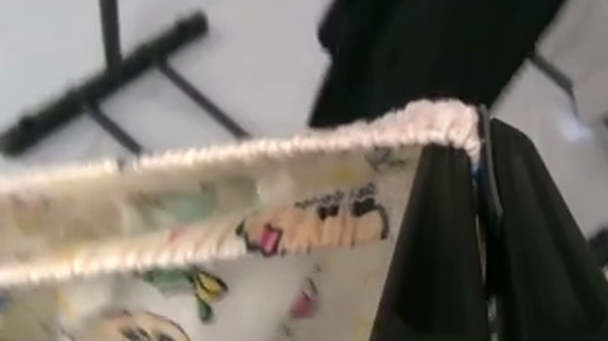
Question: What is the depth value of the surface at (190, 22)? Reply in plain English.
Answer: Its depth is about 1188 millimeters.

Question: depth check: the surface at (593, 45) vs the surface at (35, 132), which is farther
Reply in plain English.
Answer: The surface at (593, 45) is deeper.

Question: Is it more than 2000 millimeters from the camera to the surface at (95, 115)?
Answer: No

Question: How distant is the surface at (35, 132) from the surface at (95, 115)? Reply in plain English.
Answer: The distance is about 97 millimeters.

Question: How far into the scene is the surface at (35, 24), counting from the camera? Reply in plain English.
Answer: The camera is 1164 millimeters from the surface at (35, 24).

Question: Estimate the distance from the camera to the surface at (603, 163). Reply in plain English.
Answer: Somewhere near 1276 millimeters.

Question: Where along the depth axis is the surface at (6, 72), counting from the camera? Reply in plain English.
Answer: It's 1114 millimeters away.

